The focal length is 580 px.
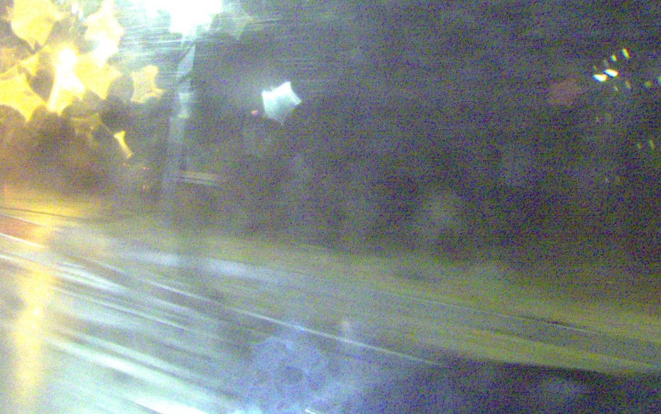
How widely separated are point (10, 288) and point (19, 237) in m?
7.00

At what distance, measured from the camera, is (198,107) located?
10527 mm

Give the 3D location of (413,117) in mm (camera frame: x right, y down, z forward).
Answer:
(2493, -2628, 17991)

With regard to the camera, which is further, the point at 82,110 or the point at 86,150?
the point at 82,110

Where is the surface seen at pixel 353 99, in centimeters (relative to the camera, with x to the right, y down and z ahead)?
(74, -348, 1984)

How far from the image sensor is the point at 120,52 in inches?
470

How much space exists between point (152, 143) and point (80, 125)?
6387mm

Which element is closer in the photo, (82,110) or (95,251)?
(95,251)

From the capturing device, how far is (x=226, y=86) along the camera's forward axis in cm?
1035

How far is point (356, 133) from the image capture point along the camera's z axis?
75.7 ft

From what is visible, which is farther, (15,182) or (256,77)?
(15,182)

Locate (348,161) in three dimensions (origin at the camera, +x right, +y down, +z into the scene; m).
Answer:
(0.69, -1.73, 23.00)

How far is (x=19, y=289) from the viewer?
25.0 feet

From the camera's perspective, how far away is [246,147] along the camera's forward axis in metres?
22.7

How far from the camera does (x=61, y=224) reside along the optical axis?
1843 centimetres

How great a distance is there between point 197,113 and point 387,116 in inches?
476

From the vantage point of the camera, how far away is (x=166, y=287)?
922 centimetres

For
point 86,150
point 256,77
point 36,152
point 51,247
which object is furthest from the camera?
point 86,150

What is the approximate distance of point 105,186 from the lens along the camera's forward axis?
42081mm

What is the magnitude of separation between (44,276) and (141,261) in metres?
2.56

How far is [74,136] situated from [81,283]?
141 feet

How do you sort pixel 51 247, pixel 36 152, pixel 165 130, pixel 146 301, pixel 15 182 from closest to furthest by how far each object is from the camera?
pixel 146 301 → pixel 51 247 → pixel 15 182 → pixel 36 152 → pixel 165 130

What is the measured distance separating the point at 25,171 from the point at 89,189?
6.30 meters
